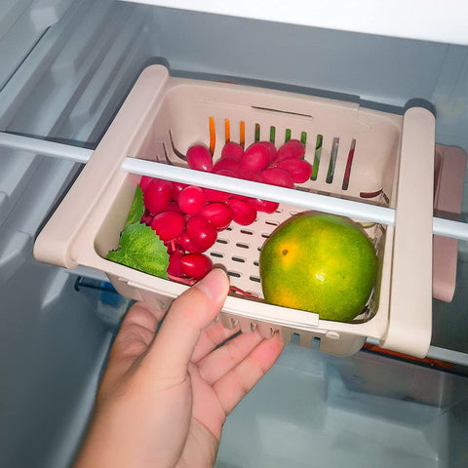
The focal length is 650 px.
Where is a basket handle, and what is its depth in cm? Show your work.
Pixel: (413, 240)
Endpoints: (408, 353), (419, 107)
Size in the image = sqrt((419 - 408)^2 + (353 - 107)^2) = 246 px
Real size ≈ 12.9 cm
Distance from the camera = focal length * real size / size in the image = 650 * 12.9 / 246 = 34.1 cm
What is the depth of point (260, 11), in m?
0.266
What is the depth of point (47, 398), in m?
0.467
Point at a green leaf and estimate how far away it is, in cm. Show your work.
Pixel: (141, 251)
Endpoints: (120, 237), (167, 267)
Size in the image = sqrt((167 - 120)^2 + (267 - 237)^2) = 56 px
Real size ≈ 3.3 cm
Distance from the camera = focal length * real size / size in the image = 650 * 3.3 / 56 = 38.3 cm
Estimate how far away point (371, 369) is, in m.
0.538
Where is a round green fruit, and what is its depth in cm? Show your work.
Pixel: (319, 266)
Endpoints: (260, 252), (374, 279)
Size in the image = sqrt((374 - 260)^2 + (279 - 252)^2) = 117 px
Real size ≈ 6.5 cm
Distance from the camera = focal length * real size / size in the image = 650 * 6.5 / 117 = 36.1 cm
